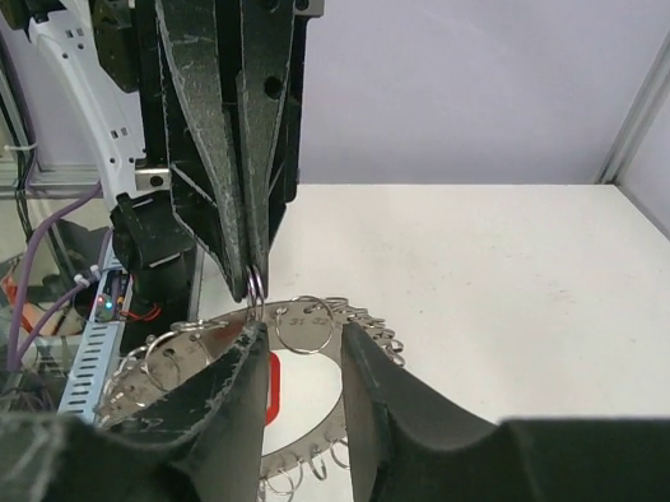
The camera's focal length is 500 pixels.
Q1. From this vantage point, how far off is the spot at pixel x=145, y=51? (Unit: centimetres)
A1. Approximately 20.2 cm.

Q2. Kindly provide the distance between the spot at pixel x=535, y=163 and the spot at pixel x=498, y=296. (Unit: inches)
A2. Approximately 14.9 in.

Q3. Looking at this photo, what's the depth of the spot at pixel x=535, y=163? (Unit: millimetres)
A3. Approximately 922 mm.

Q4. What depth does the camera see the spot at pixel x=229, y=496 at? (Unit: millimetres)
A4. Approximately 76 mm.

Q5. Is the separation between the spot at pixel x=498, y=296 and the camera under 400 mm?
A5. No.

